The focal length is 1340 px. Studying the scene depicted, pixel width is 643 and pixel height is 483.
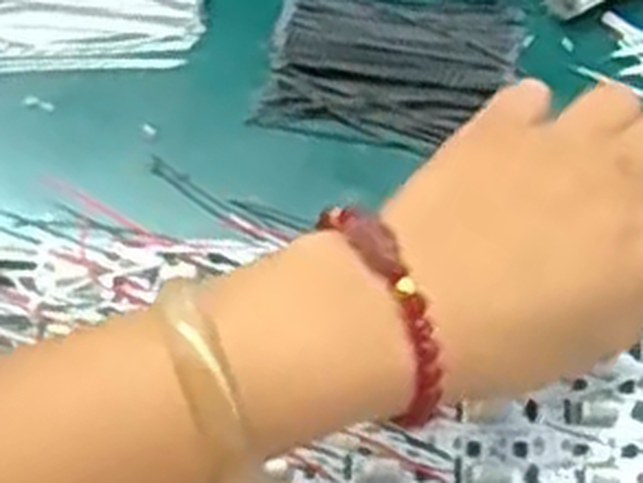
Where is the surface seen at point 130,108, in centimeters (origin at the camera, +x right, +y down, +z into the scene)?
(-6.9, -4.8, 49.7)

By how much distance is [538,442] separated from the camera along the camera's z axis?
0.422 meters

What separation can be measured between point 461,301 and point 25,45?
23.9 cm

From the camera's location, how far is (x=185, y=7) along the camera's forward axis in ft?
1.669

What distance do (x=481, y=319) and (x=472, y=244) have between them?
2.0cm

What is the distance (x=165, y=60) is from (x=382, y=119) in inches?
3.32

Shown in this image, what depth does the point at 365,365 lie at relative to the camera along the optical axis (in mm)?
335

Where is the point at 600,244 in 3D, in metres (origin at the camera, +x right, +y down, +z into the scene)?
(0.077, 0.001, 0.365)

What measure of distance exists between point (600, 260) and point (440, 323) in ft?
0.184

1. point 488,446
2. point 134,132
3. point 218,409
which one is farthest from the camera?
point 134,132

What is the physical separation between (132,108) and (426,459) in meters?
0.172

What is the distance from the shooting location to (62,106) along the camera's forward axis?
500 millimetres

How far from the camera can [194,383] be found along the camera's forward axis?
1.066ft

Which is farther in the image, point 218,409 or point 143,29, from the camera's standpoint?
point 143,29

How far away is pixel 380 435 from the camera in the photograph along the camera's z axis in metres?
0.427

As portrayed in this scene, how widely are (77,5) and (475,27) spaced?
148mm

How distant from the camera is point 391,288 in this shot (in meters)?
0.339

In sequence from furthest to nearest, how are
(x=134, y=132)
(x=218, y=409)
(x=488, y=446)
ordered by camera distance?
(x=134, y=132), (x=488, y=446), (x=218, y=409)

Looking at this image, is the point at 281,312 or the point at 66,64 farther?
the point at 66,64

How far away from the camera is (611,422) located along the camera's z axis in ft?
1.387

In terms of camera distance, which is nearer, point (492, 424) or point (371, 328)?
point (371, 328)

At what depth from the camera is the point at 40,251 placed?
1.535ft

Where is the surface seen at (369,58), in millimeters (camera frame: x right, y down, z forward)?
(18, -66, 490)
